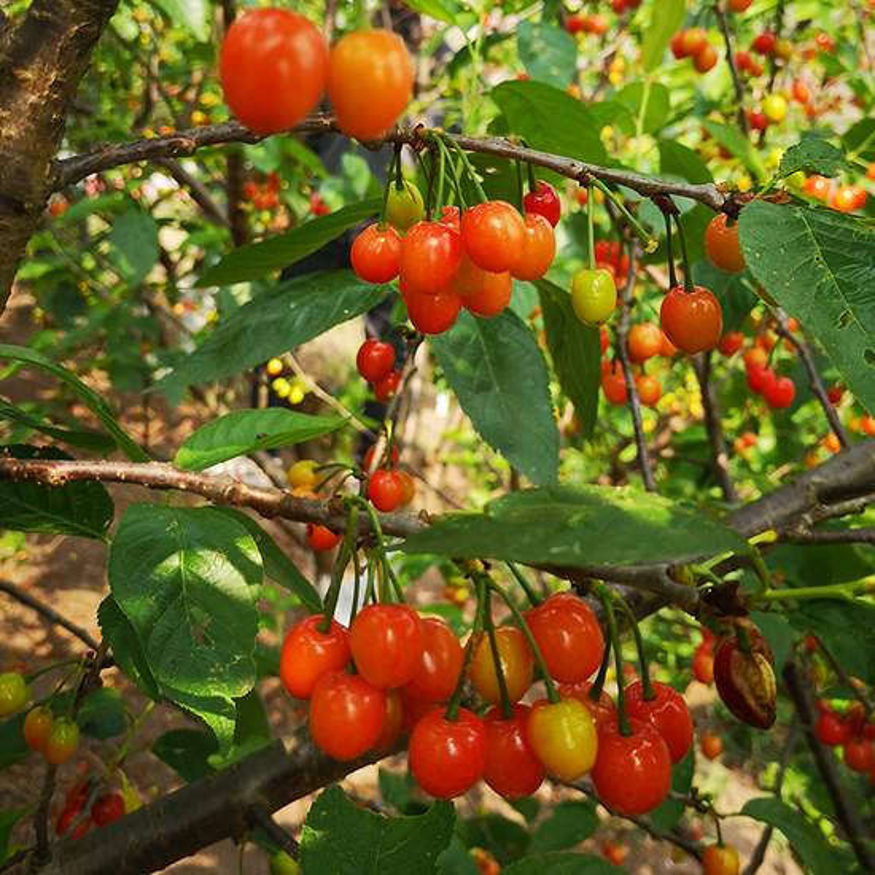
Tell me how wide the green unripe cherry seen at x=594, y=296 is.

Just about 1.1 centimetres.

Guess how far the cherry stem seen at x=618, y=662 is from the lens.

22.5 centimetres from the camera.

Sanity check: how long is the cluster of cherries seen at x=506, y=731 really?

I'd say 9.7 centimetres.

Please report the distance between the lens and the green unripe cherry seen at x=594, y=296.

About 24.3 centimetres.

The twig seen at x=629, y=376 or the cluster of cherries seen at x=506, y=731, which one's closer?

The cluster of cherries is closer to the camera.

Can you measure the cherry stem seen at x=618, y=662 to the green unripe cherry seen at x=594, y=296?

approx 8.9 centimetres

